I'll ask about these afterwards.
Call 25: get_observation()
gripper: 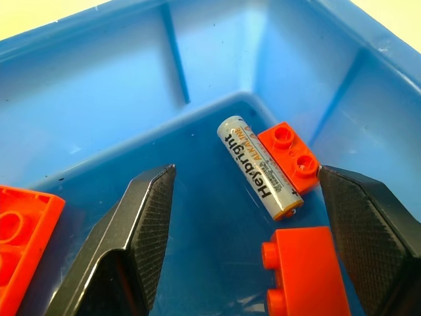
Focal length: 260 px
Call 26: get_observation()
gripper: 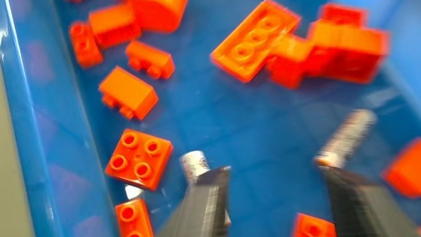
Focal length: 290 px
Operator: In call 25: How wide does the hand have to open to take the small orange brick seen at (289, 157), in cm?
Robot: 1.5 cm.
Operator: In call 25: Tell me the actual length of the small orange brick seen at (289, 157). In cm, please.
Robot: 3.2 cm.
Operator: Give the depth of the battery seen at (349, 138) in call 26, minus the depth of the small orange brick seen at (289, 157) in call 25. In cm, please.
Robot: 5.6 cm.
